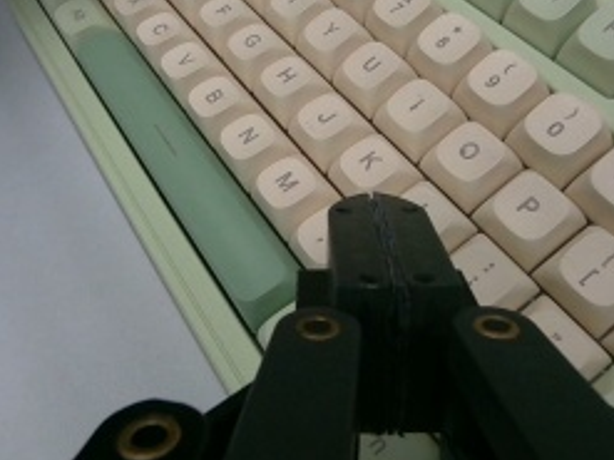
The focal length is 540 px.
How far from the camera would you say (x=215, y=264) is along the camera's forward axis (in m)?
0.133

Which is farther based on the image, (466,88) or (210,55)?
(210,55)

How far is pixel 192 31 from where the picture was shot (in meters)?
0.174

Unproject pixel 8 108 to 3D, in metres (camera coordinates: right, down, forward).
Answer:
(-0.116, -0.048, 0.211)

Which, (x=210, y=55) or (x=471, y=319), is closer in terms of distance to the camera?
(x=471, y=319)

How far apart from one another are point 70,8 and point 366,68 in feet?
0.375

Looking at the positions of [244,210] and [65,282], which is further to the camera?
[65,282]

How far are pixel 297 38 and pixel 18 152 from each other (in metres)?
0.113

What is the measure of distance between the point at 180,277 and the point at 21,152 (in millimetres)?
103

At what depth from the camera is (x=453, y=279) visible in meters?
0.077

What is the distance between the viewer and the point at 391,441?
93 millimetres

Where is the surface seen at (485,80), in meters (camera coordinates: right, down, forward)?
(0.044, -0.037, 0.131)

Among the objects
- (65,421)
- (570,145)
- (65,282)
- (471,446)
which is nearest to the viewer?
(471,446)

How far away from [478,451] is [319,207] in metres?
0.075

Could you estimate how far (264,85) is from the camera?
151mm

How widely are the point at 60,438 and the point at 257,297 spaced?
0.071 metres

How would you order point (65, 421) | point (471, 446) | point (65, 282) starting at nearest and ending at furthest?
1. point (471, 446)
2. point (65, 421)
3. point (65, 282)

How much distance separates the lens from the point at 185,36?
6.66 inches

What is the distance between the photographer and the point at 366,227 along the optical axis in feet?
0.310

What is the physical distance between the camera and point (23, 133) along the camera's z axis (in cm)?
20.3

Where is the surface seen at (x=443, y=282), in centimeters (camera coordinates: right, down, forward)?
(1.9, 0.7, 7.6)

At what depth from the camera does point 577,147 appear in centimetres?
11.7

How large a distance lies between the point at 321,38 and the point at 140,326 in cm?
9.8
